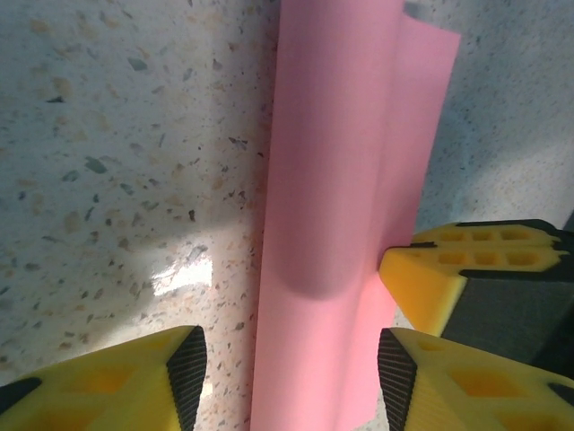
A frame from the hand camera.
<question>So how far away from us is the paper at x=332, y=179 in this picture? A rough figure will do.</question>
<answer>About 10 cm.</answer>
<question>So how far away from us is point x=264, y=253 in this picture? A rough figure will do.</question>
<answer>About 12 cm.</answer>
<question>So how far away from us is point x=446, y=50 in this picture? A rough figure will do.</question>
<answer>About 14 cm.</answer>
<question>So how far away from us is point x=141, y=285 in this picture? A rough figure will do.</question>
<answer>About 10 cm.</answer>
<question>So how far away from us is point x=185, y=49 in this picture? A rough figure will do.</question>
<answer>About 9 cm.</answer>
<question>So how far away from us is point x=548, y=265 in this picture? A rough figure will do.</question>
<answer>About 12 cm.</answer>
